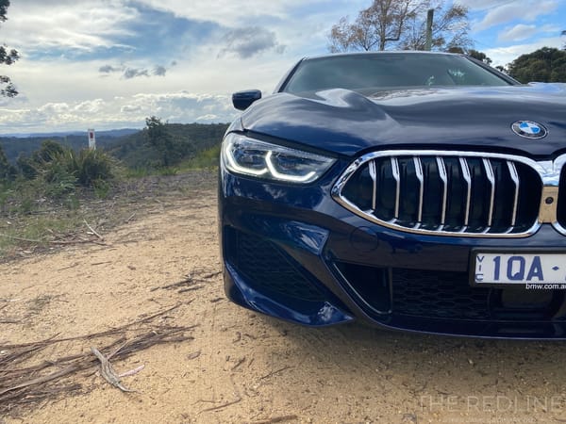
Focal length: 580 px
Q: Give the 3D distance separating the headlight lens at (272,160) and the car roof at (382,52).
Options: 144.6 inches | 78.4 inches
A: 78.4 inches
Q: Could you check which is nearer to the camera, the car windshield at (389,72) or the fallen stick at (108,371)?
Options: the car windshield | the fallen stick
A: the fallen stick
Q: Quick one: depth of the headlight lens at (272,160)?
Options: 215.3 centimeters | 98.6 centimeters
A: 215.3 centimeters
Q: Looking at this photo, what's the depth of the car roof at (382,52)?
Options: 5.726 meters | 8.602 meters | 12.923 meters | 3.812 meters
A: 3.812 meters
